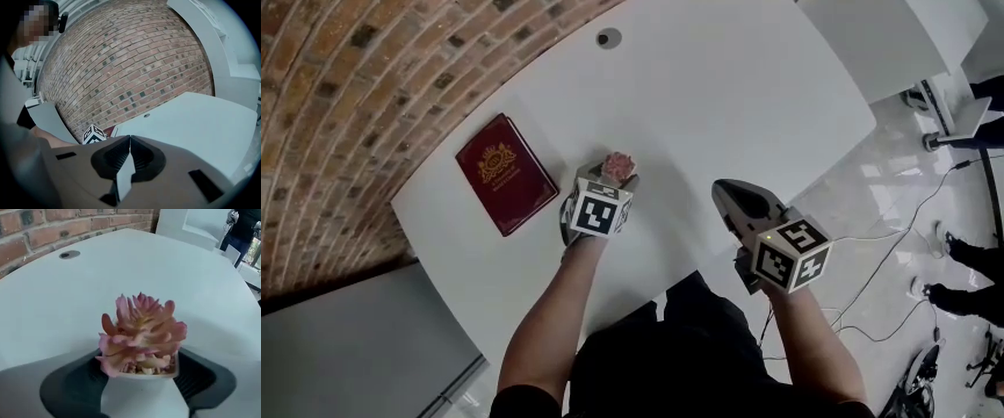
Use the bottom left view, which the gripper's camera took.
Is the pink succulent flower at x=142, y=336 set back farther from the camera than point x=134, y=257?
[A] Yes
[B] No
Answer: B
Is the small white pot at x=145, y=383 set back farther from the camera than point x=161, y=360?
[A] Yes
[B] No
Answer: A
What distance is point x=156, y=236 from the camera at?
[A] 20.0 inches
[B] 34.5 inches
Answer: A
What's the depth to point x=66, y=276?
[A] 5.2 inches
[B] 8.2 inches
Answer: B
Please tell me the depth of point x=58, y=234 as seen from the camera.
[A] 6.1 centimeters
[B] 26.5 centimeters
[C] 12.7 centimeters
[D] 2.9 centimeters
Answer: B
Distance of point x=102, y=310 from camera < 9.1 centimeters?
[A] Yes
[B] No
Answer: B
